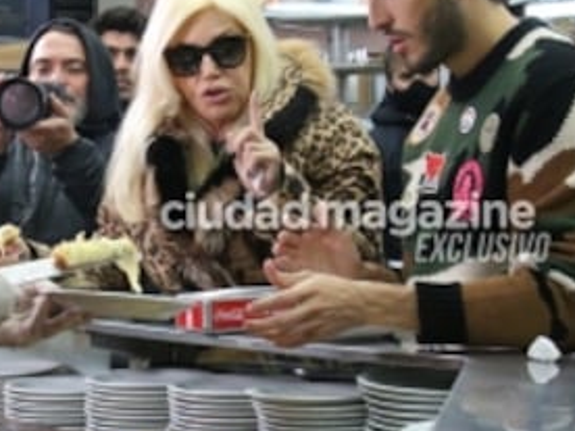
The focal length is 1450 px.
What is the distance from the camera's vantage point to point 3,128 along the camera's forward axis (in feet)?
13.5

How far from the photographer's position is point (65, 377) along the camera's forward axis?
3.74 meters

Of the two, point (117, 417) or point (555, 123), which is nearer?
point (555, 123)

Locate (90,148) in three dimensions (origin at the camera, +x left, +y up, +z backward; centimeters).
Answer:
(57, 19, -420)

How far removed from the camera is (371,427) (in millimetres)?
2901

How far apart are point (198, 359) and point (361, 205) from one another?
560 millimetres

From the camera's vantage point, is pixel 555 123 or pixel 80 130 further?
pixel 80 130

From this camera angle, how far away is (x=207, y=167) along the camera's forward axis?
12.1 feet

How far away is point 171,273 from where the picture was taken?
3.70 m

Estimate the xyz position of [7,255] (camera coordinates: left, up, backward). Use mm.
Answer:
(645, -90, -3308)

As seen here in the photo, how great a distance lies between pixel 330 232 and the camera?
2843mm

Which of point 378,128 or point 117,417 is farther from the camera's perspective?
point 378,128

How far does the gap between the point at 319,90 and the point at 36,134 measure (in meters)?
0.87

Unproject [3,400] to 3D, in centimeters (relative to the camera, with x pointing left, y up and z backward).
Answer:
(74, -48, -372)

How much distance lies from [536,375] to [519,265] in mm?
282

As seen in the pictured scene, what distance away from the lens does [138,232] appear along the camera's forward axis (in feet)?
12.2

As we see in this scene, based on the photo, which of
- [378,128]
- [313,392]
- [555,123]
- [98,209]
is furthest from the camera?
[378,128]

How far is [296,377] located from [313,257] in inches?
23.8

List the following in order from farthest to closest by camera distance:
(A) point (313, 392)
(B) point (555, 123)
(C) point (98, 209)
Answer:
(C) point (98, 209) > (A) point (313, 392) > (B) point (555, 123)

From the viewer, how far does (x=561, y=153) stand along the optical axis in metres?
2.43

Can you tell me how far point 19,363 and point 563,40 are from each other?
6.23 ft

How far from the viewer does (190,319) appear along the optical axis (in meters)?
2.90

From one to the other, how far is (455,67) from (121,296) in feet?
2.50
